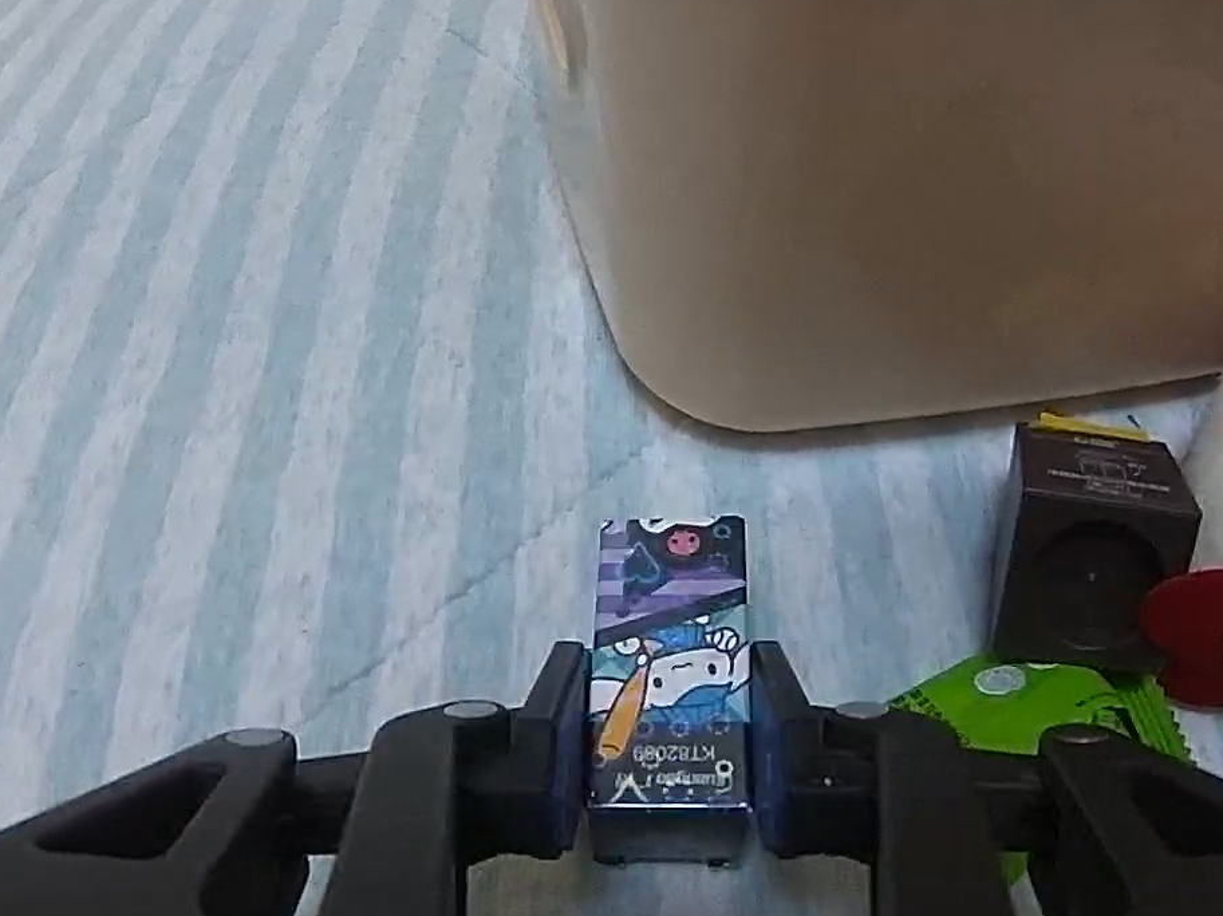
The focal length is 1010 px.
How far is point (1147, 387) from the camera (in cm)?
22.5
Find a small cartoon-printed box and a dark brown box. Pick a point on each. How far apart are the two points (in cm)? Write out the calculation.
Small cartoon-printed box: pixel (674, 626), depth ≈ 14.3 cm
Dark brown box: pixel (1084, 545), depth ≈ 15.7 cm
Gap in the image plane ≈ 6.9 cm
Depth gap = 15.7 - 14.3 = 1.4 cm
Distance = √(gap in the image plane² + depth gap²) = √(6.9² + 1.4²) = 7.0 cm
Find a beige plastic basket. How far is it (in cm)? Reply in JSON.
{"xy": [1003, 118], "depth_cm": 13.9}
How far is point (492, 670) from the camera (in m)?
0.170
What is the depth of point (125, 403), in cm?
19.8
